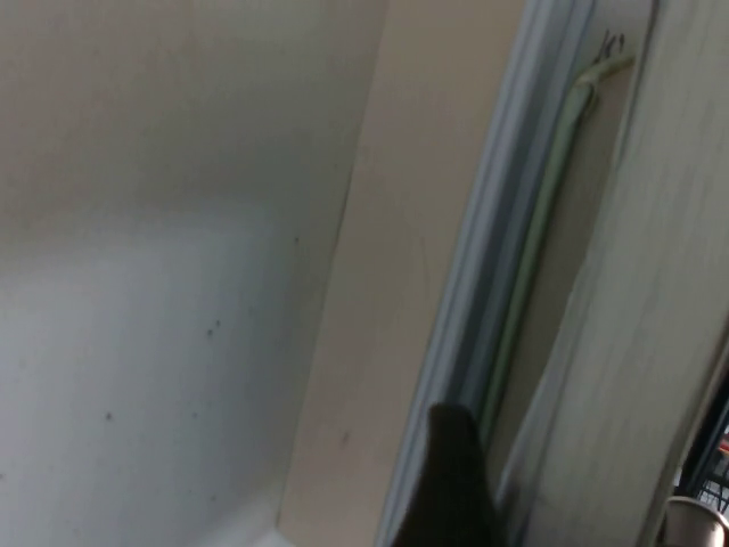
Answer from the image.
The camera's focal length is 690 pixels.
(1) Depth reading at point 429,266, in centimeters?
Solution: about 15.5 cm
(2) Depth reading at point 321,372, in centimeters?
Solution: about 17.9 cm
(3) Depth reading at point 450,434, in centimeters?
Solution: about 9.9 cm
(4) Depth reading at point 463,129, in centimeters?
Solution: about 14.6 cm
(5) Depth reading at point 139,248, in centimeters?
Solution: about 12.0 cm
